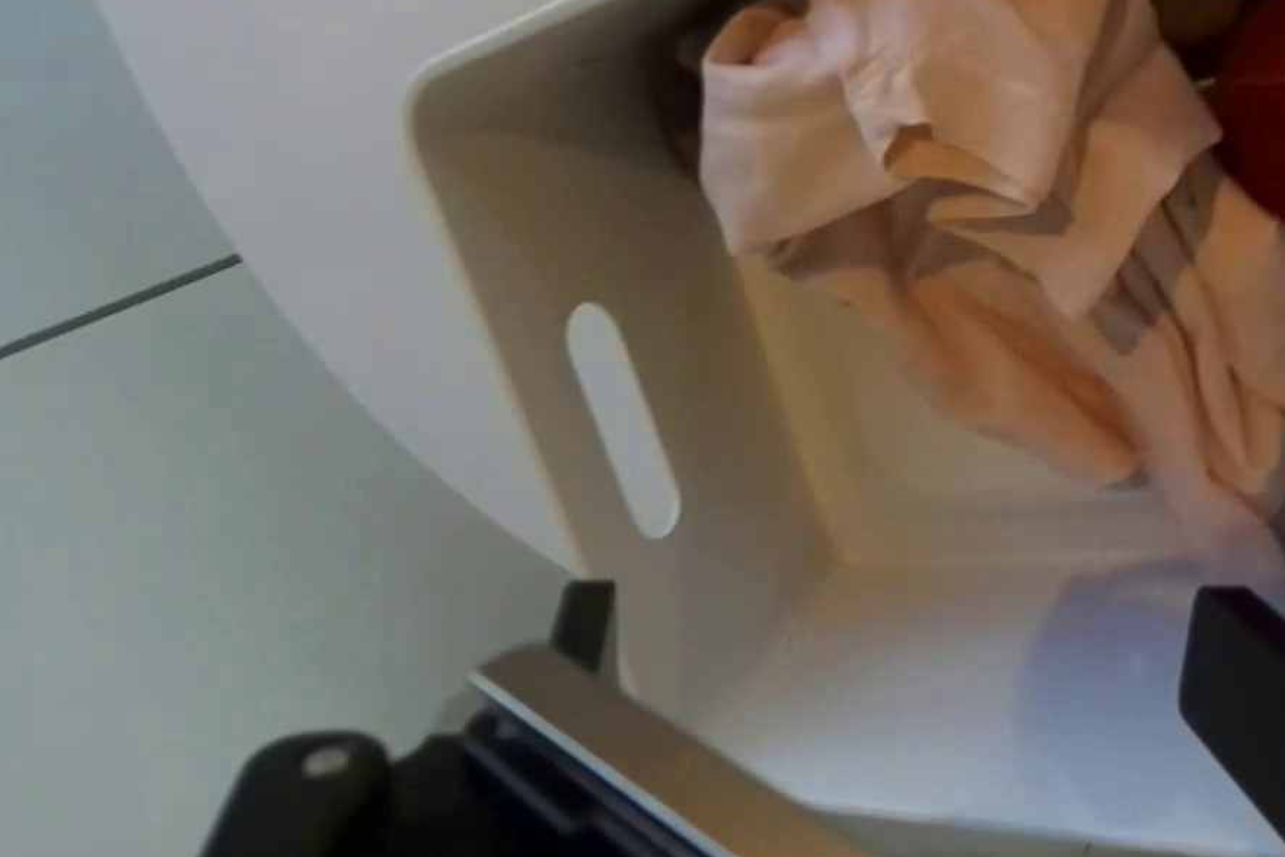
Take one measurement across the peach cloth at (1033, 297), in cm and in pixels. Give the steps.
True size ≈ 13.7 cm
Endpoints: (944, 414), (1193, 91)
Size in the image = √((1193 − 944)² + (414 − 91)²) = 408 px
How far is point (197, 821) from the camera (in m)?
0.815
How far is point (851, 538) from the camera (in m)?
0.528
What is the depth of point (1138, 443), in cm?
38.5
